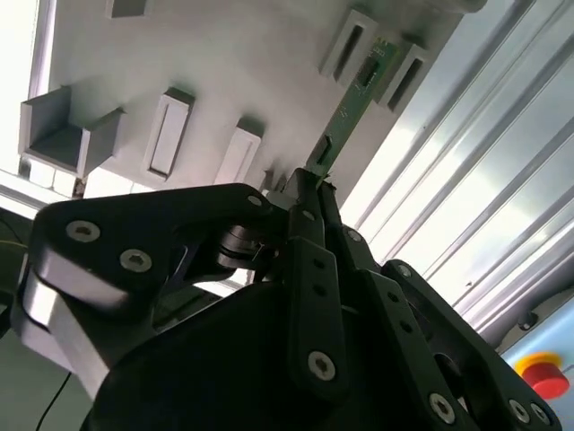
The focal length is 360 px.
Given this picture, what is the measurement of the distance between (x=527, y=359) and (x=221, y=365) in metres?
0.314

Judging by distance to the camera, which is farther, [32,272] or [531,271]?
[531,271]

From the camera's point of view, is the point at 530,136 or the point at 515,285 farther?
the point at 515,285

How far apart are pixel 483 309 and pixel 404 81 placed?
227 millimetres

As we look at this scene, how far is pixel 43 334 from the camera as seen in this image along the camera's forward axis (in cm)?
7.5

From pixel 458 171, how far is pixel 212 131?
170mm

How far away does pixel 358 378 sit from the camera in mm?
73

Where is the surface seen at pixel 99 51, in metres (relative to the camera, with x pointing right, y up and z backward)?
(-0.110, 0.095, -0.207)

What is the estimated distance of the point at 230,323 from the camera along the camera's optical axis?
71 mm

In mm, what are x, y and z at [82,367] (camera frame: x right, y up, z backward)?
(-38, -29, -66)

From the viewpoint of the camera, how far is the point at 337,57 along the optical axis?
7.40 inches

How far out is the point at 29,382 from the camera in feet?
4.310

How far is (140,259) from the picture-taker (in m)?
0.072

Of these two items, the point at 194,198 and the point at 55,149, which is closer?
the point at 194,198

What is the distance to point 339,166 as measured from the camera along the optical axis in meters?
0.241

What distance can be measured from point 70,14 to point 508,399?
259 millimetres

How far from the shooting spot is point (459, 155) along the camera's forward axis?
240 millimetres

